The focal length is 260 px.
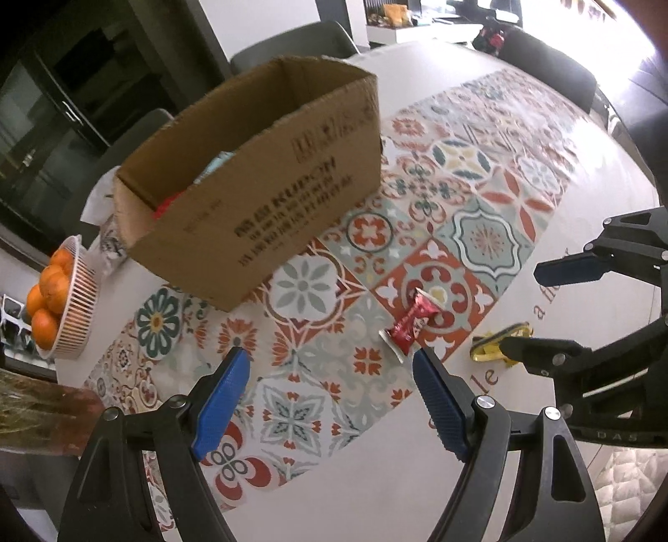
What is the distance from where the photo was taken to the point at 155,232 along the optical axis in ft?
0.440

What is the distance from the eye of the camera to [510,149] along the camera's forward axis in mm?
286

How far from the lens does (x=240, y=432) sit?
0.218 metres

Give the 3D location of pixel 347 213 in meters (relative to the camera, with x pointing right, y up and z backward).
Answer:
(0.018, 0.080, -0.286)

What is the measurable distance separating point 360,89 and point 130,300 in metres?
0.404

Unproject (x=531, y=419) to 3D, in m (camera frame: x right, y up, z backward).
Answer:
(0.070, -0.048, -0.060)

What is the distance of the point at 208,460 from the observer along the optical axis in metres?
0.210

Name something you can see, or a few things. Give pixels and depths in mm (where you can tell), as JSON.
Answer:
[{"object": "table", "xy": [376, 480], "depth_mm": 183}, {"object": "tissue pack", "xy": [104, 234]}]

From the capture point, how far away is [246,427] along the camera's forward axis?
21.9 centimetres

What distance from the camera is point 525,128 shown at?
30.0 centimetres

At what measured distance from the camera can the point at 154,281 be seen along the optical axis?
307 mm

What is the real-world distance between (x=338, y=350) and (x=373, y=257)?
101mm

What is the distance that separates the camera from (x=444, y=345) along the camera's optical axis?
21.7 centimetres

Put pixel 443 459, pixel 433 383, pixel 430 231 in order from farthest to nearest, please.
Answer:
1. pixel 430 231
2. pixel 443 459
3. pixel 433 383

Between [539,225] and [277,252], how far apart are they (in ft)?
1.045

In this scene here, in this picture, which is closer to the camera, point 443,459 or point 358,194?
point 443,459

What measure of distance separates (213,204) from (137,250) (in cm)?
6.1

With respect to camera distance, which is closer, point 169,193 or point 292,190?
point 292,190
